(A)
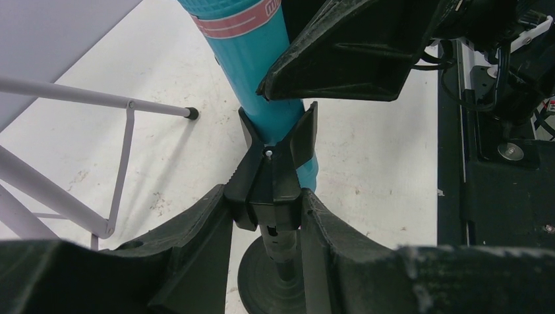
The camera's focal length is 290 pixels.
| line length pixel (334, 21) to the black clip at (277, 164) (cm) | 6.8 |
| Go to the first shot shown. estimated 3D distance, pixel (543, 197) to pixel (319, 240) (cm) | 41.2 |
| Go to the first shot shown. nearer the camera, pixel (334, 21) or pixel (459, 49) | pixel (334, 21) |
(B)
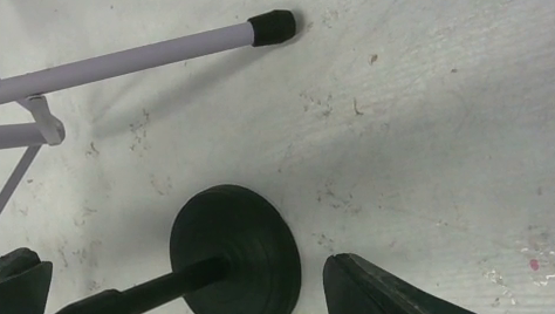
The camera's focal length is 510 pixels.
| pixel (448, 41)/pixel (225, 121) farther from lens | pixel (225, 121) |
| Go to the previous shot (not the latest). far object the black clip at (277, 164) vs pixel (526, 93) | pixel (526, 93) |
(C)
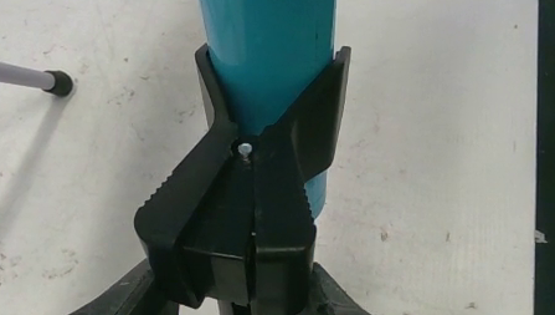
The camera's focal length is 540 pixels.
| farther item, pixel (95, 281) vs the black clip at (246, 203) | pixel (95, 281) |
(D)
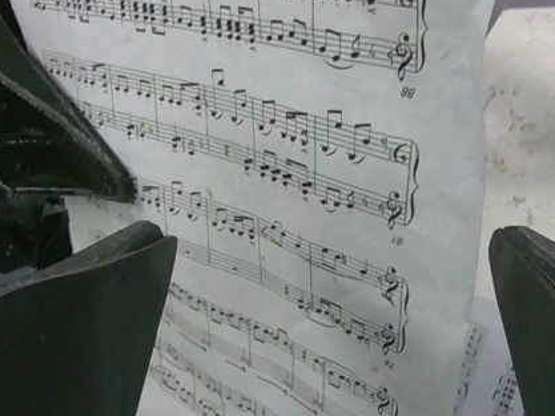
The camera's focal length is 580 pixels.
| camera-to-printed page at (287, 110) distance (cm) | 16.0 |
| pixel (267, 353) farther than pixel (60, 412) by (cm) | 11.4 |
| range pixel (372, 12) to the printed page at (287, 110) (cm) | 4.0 |
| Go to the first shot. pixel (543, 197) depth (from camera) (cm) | 34.5 |
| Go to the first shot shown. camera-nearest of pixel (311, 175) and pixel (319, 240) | pixel (319, 240) |
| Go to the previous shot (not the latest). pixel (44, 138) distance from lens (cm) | 41.6 |
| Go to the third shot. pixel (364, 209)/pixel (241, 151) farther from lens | pixel (364, 209) |
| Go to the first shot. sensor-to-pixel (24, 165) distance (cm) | 22.2 |
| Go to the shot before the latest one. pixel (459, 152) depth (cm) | 40.5 |
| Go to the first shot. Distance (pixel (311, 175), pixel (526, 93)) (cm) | 34.2 |
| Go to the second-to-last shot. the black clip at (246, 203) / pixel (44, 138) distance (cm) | 35.3 |
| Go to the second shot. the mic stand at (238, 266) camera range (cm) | 34.8 |
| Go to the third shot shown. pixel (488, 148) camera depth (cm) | 40.7 |
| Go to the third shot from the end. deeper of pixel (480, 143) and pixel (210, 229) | pixel (210, 229) |
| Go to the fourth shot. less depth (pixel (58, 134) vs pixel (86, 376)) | pixel (86, 376) |
